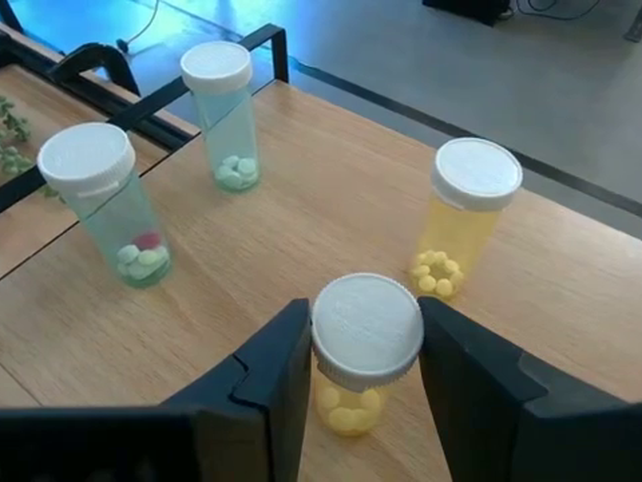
What's the camera depth reading for point x=508, y=220? A rough figure will do. Reply in plain English.
Estimated at 0.20 m.
What's the camera's distance to point x=561, y=42? A rough figure will do. Reply in plain English.
2.31 m.
is point x=450, y=146 behind point x=38, y=232 depth-wise
(yes/no)
No.
Point x=100, y=216 and point x=502, y=118: which of them is farther from the lens? Reply in plain English.
I think point x=502, y=118.
Checking: how far is point x=88, y=189 from point x=502, y=118? A rough figure will do. Reply in plain English.
Best guess: 2.06 m.
What is the distance between the camera and point x=88, y=189? A rough figure will do. Reply in plain English.
The camera is 0.13 m from point x=88, y=189.
